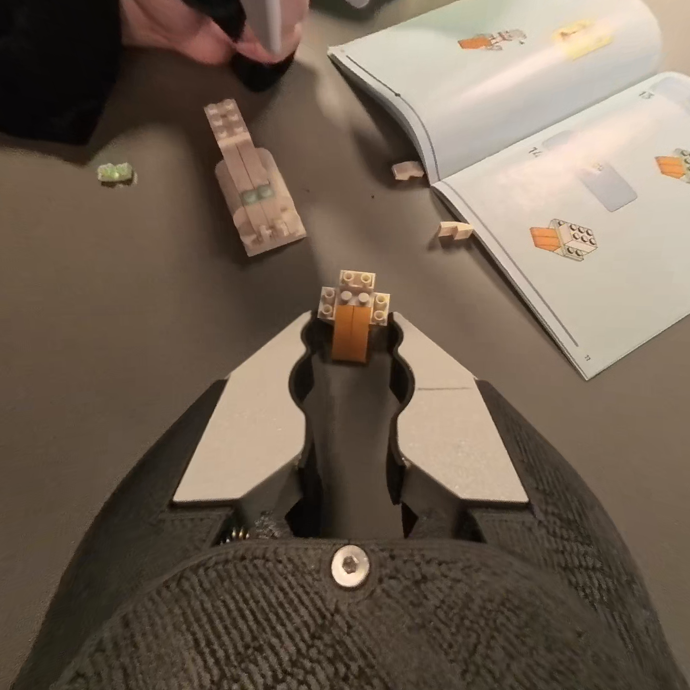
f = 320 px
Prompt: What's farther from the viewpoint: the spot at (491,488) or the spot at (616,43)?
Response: the spot at (616,43)

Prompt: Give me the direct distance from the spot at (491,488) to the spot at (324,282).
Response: 12.2 centimetres

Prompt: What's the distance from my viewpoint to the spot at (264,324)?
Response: 15.6 centimetres

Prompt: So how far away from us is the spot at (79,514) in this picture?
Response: 13.4 centimetres

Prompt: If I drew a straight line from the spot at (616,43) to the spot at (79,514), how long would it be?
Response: 36.6 centimetres

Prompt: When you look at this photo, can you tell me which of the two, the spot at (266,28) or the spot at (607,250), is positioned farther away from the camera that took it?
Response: the spot at (607,250)

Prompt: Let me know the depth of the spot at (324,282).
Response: 16.2 centimetres

